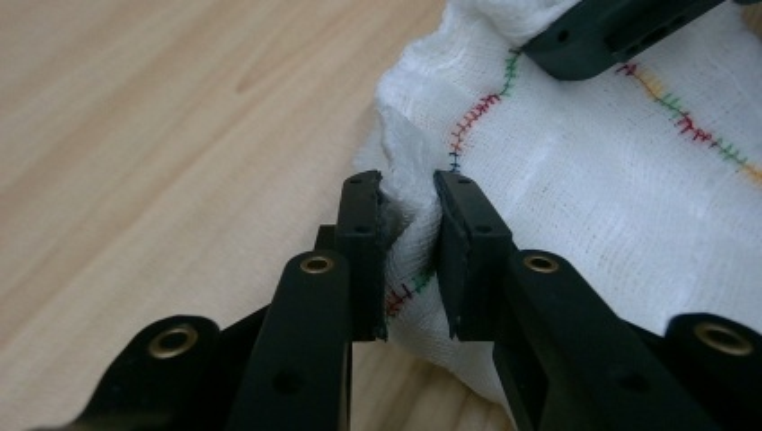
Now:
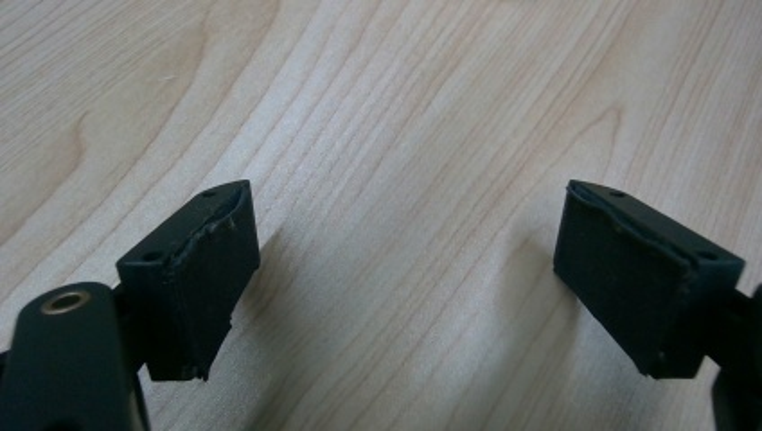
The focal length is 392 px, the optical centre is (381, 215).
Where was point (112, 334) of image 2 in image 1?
on the gripper
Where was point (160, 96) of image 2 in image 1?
out of view
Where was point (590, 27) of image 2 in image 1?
out of view
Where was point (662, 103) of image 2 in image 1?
out of view
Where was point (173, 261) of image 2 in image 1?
on the gripper
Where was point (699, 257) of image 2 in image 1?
on the gripper
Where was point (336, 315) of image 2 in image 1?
out of view
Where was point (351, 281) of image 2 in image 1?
out of view
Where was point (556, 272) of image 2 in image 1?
on the gripper
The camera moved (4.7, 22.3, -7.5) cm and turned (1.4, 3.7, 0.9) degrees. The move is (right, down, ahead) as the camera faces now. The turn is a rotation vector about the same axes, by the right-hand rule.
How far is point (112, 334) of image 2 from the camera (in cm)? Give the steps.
Same point in image 1: it moves with the camera, so can't triangulate
Depth by eye ≈ 5.5 cm
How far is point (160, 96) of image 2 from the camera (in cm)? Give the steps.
Same point in image 1: out of view, so can't triangulate
Depth by eye ≈ 12.2 cm
